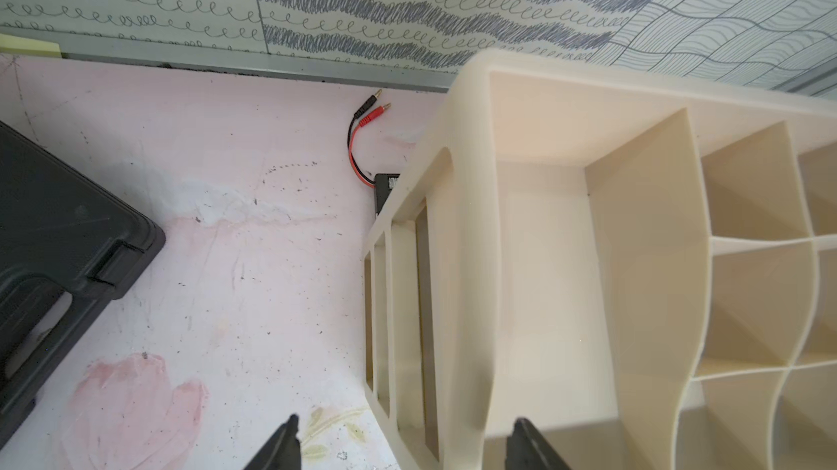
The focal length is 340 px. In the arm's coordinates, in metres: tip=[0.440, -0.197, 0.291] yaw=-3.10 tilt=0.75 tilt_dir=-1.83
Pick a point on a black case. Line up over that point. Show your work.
Black case: at (33, 234)
Where the gripper would land: (339, 367)
Offset right in the image ≈ -0.234 m
Offset up in the image ≈ 0.099 m
Image right, in the arm's axes = (cos(yaw), sin(yaw)) = (cos(-3.10), sin(-3.10)) = (-0.999, -0.042)
Image up, in the arm's axes = (-sin(yaw), cos(yaw)) = (0.042, -0.999)
Move = offset right × image right + offset up × image up = -0.234 × (-0.999, -0.042) + 0.099 × (0.042, -0.999) = (0.238, -0.089) m
Target = tip + move = (0.440, -0.197) + (0.238, -0.089) = (0.678, -0.286) m
Length of the move = √(0.238² + (-0.089)²) = 0.254 m
Already lined up (within 0.02 m)? 0.254 ≥ 0.02, so no
